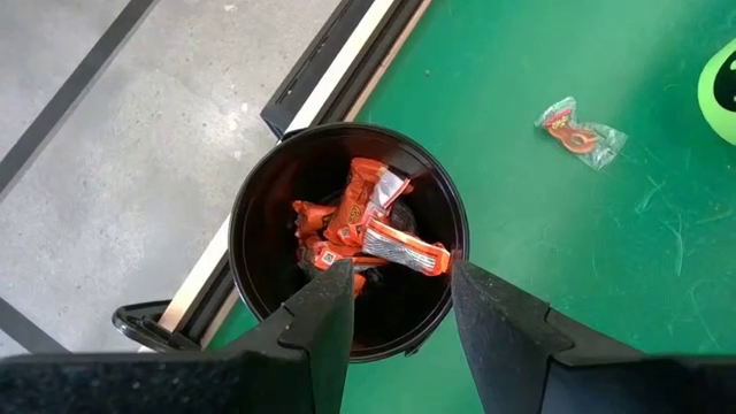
The range from the camera to the black cup located at (346, 243) is 0.289 meters.
The 3D distance between the black cup located at (346, 243) and the spot at (576, 222) comes to 0.214 meters.
The spot at (553, 106) and the spot at (660, 230) sit about 0.149 meters from each other.
